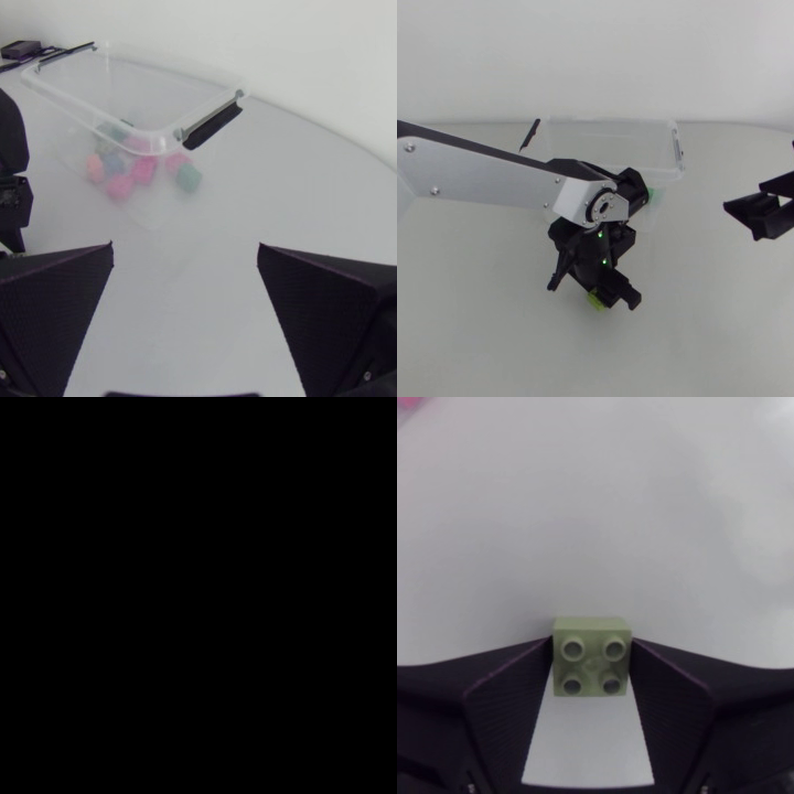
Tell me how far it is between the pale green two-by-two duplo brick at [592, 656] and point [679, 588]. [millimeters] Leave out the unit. 56
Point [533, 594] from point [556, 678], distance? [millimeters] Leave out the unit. 40
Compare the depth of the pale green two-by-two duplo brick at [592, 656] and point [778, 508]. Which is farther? point [778, 508]
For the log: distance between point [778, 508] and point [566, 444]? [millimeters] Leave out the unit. 130
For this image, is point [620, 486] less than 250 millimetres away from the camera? yep
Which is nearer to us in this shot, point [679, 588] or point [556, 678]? point [556, 678]
